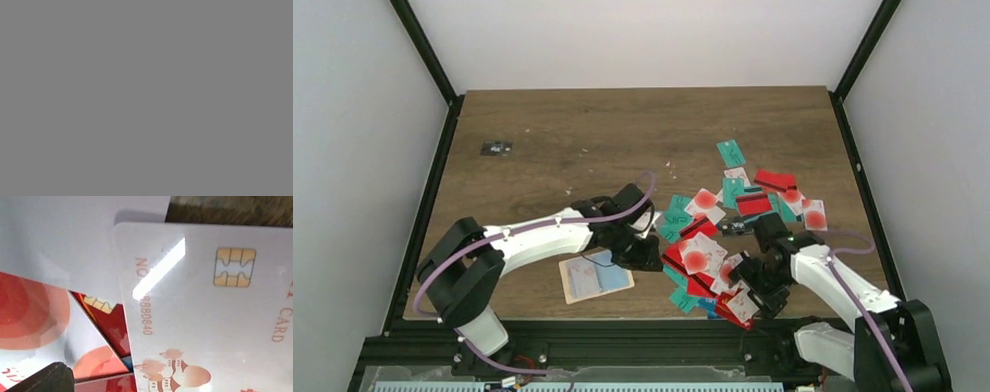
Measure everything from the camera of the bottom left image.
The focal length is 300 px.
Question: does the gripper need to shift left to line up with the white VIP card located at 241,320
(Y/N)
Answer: N

